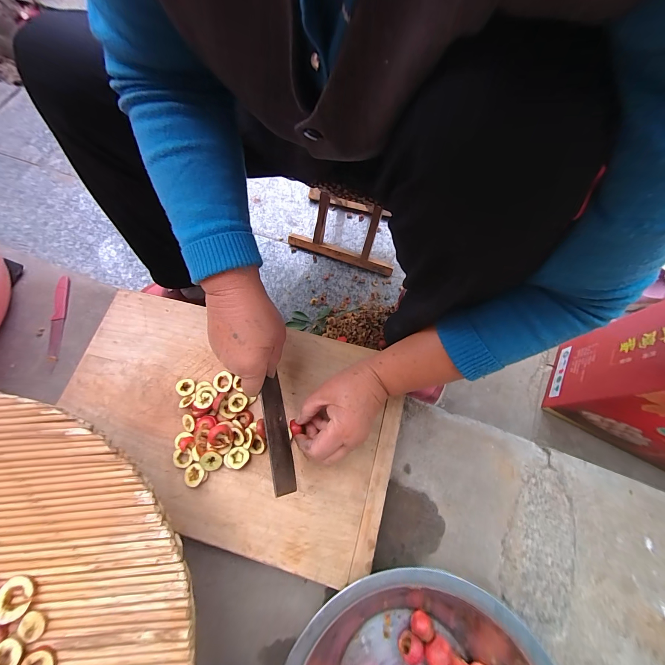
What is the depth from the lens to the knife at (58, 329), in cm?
47.4
